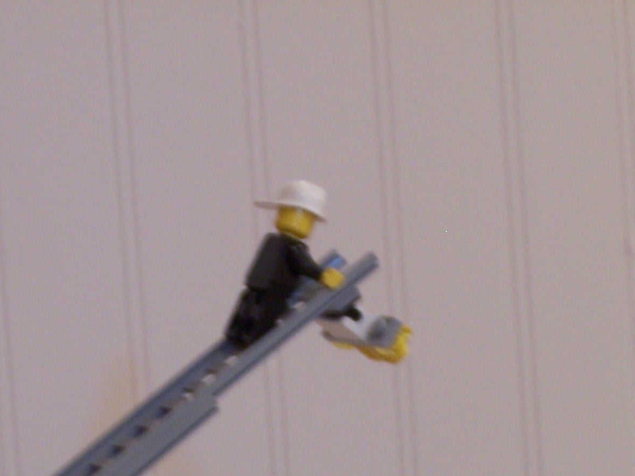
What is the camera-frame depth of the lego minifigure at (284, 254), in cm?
73.0
